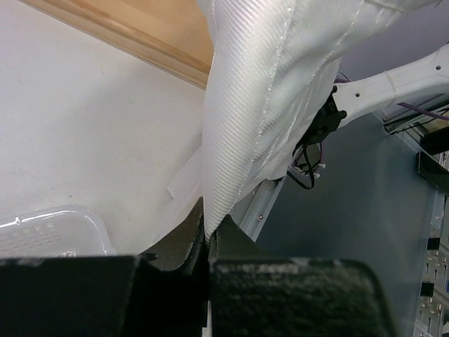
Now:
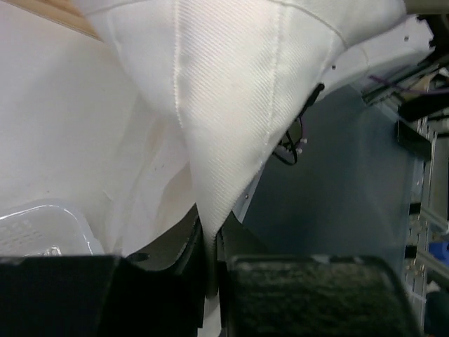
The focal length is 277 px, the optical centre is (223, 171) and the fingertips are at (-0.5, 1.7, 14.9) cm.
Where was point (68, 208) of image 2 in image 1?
[89, 215]
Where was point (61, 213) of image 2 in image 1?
[82, 219]
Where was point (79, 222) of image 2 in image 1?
[98, 228]
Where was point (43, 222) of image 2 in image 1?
[65, 226]
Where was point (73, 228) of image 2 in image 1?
[92, 234]
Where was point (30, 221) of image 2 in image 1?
[53, 225]
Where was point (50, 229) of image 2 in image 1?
[70, 233]
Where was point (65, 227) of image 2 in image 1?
[85, 232]
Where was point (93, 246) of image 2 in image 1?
[109, 252]
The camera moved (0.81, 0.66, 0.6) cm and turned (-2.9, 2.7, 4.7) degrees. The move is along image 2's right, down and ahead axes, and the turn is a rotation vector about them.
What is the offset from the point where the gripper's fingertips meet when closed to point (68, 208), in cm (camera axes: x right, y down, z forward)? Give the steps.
Same point in image 1: (89, 215)
Lens distortion: small
Corrected for the turn = (89, 215) rotated by (2.9, -2.7, -4.7) degrees = (77, 213)
Shift in x = 77 - 68 = 9 px, too small to triangulate
Depth by eye ~ 29.7 cm
Right of the camera ~ -16.8 cm
Down from the camera ~ 4.0 cm
From the fingertips = (right, down, depth) - fingertips = (-16.8, 4.0, 29.7) - (-0.5, 1.7, 14.9) = (-16.3, 2.3, 14.8) cm
Is that point where the fingertips would close? no
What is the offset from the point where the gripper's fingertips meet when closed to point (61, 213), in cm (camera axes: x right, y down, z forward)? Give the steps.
Same point in image 1: (82, 219)
Lens distortion: small
Corrected for the turn = (82, 219) rotated by (2.9, -2.7, -4.7) degrees = (70, 218)
Shift in x = 70 - 61 = 9 px, too small to triangulate
Depth by eye ~ 29.6 cm
Right of the camera ~ -17.5 cm
Down from the camera ~ 4.6 cm
From the fingertips = (right, down, depth) - fingertips = (-17.5, 4.6, 29.6) - (-0.5, 1.7, 14.9) = (-17.0, 2.9, 14.7) cm
Is that point where the fingertips would close? no
